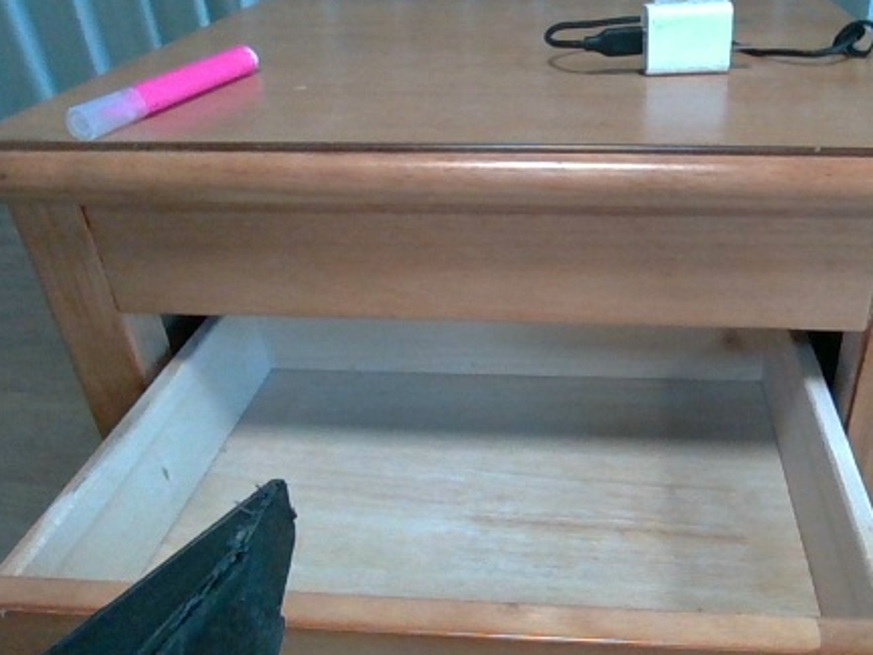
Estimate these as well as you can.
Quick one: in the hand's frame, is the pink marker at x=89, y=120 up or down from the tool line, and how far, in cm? 3.6 centimeters down
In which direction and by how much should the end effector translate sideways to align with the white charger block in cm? 7.1 centimeters right
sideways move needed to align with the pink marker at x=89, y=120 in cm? 22.1 centimeters left
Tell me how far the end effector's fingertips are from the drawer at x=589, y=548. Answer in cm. 33.4 centimeters
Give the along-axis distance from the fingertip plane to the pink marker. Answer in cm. 29.4 centimeters
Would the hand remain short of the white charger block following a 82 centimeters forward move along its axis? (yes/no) No
